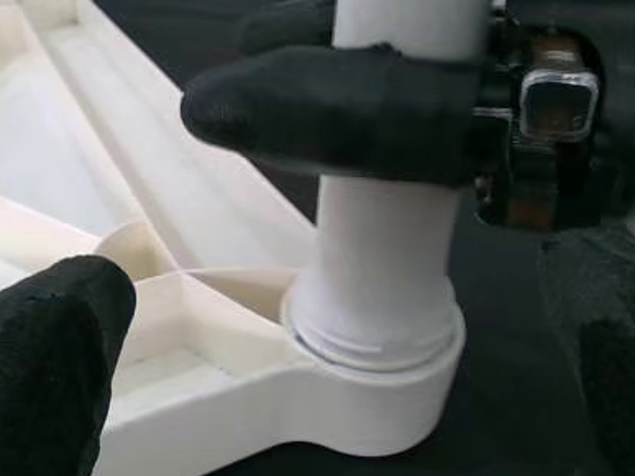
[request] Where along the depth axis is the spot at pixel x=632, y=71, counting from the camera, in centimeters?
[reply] about 12 cm
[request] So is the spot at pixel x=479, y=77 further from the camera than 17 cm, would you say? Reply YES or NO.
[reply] NO
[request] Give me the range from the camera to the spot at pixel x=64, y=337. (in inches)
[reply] about 3 in
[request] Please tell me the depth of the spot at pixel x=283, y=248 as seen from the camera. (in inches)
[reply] about 9 in
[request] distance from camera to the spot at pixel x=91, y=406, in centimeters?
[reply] about 8 cm
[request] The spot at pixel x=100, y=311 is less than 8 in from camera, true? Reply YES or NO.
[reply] YES
